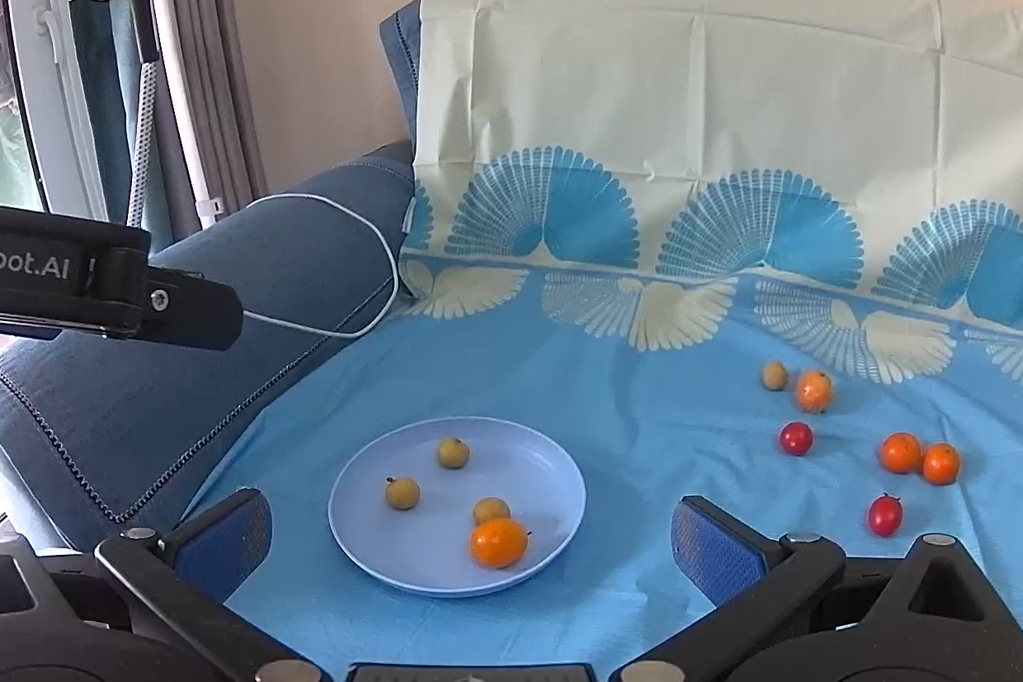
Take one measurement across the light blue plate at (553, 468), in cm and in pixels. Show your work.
Real size ≈ 19.4 cm
Opposite edges: (327, 507), (585, 507)
Size in pixels = 585 - 327 = 258 px
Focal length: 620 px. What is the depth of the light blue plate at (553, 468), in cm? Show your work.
Depth = focal length × real size / size in pixels = 620 × 19.4 / 258 = 46.6 cm
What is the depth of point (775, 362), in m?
0.567
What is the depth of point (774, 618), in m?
0.066
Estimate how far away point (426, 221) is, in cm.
83.1
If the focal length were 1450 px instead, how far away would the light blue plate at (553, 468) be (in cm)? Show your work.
Depth = focal length × real size / size in pixels = 1450 × 19.4 / 258 = 109.0 cm
